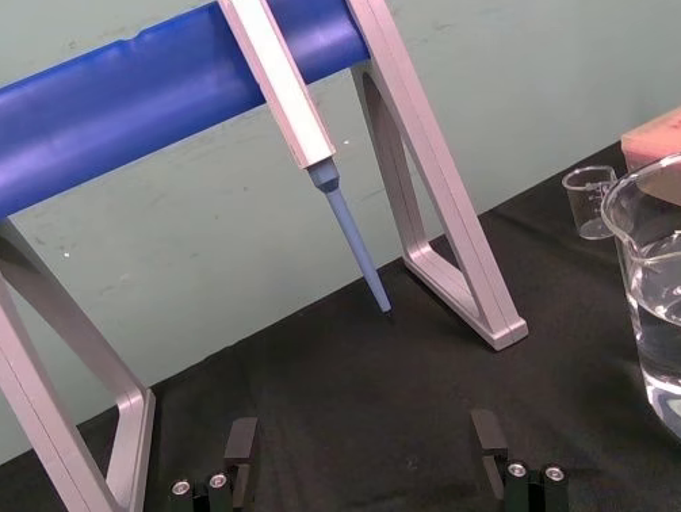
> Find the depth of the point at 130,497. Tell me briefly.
The estimated depth of the point at 130,497 from the camera is 362 mm.
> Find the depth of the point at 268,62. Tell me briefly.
The estimated depth of the point at 268,62 from the camera is 297 mm.
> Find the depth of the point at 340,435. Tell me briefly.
The estimated depth of the point at 340,435 from the camera is 363 mm.
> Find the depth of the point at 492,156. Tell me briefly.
The estimated depth of the point at 492,156 from the camera is 868 mm.
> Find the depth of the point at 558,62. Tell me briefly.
The estimated depth of the point at 558,62 from the camera is 851 mm.
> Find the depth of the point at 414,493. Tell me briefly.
The estimated depth of the point at 414,493 from the camera is 305 mm.
